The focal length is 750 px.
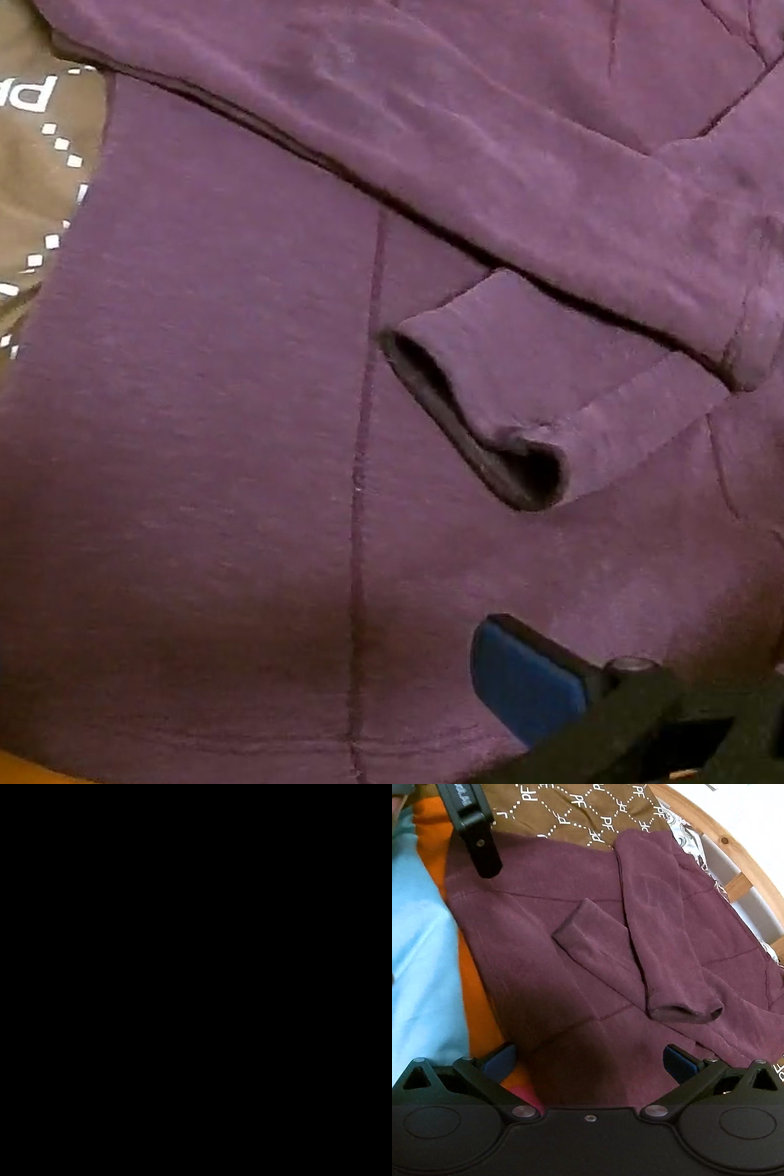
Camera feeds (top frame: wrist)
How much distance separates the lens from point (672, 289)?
0.288 metres

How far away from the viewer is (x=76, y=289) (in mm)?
212

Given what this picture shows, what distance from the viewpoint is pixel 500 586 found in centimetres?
21.3

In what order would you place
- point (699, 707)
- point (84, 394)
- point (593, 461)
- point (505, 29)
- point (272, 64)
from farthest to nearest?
point (505, 29)
point (272, 64)
point (593, 461)
point (84, 394)
point (699, 707)

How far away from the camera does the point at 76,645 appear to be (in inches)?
6.46

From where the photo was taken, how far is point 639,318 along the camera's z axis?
277 millimetres

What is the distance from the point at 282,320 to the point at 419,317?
4.6 centimetres

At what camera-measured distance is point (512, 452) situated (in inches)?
9.33

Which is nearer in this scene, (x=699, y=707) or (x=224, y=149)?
(x=699, y=707)

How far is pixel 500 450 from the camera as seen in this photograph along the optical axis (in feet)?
0.775

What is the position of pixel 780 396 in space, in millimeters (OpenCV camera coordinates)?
(165, -1, 285)

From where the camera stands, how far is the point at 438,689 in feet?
0.623

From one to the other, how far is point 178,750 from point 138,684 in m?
0.019

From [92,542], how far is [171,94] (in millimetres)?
183

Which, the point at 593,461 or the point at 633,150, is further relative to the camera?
the point at 633,150

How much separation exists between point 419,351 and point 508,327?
3.7cm

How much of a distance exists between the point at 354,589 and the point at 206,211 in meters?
0.135

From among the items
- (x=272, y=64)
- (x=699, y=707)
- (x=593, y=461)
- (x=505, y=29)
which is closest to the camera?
(x=699, y=707)

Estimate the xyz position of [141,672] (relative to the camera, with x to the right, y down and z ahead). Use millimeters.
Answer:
(-60, 69, 168)

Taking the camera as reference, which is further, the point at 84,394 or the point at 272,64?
the point at 272,64

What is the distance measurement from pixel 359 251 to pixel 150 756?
178mm

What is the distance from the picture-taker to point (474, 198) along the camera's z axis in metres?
0.286

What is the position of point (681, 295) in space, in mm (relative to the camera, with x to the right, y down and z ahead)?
(119, -39, 287)
